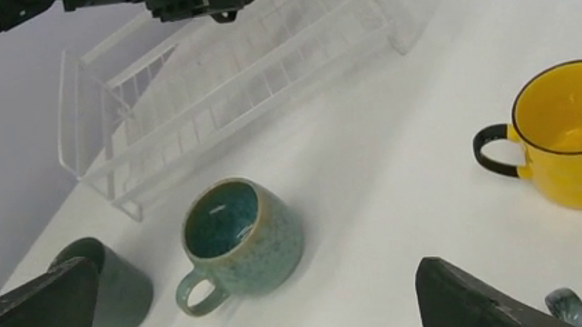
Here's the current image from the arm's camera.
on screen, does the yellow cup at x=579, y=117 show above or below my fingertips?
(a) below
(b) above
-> (b) above
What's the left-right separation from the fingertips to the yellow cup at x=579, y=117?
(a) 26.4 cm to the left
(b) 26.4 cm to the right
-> (b) 26.4 cm to the right
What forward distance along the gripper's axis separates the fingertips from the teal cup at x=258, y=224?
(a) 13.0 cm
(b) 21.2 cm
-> (b) 21.2 cm
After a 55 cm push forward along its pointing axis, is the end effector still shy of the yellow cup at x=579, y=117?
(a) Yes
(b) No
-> (b) No
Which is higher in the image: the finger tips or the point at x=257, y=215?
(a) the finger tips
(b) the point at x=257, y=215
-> (b) the point at x=257, y=215
